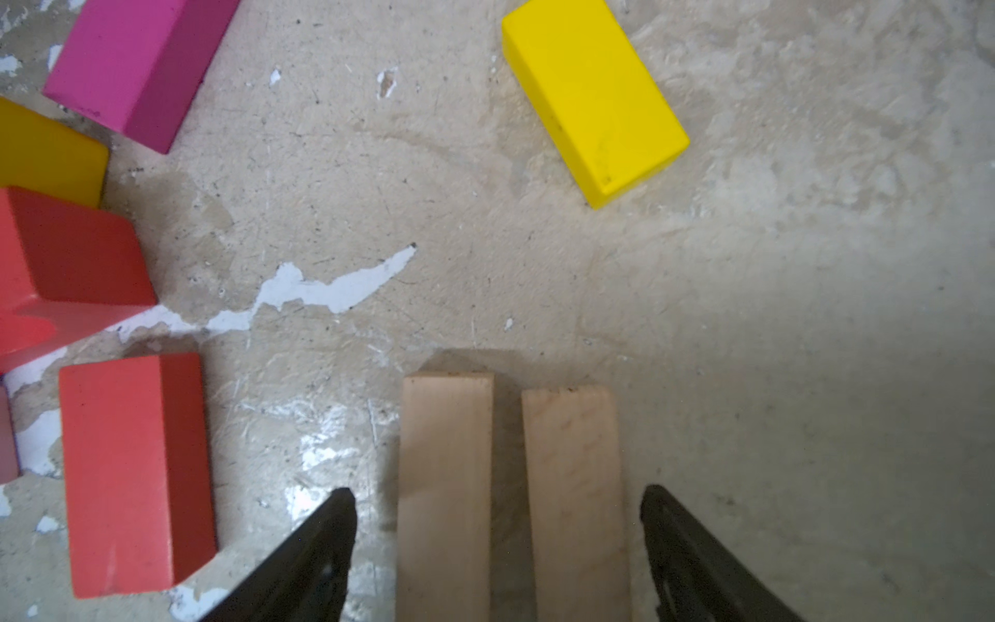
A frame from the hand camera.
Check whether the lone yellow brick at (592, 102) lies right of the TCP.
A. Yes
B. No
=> A
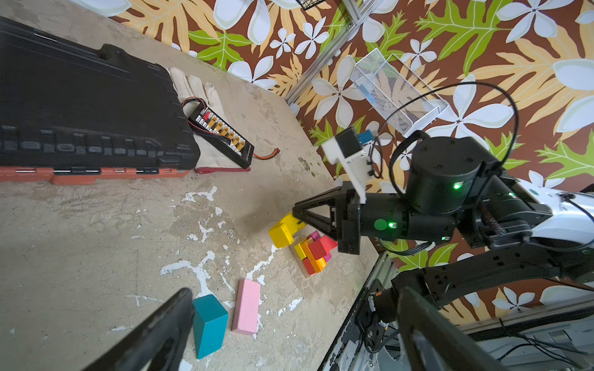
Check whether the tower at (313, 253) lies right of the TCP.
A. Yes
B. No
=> A
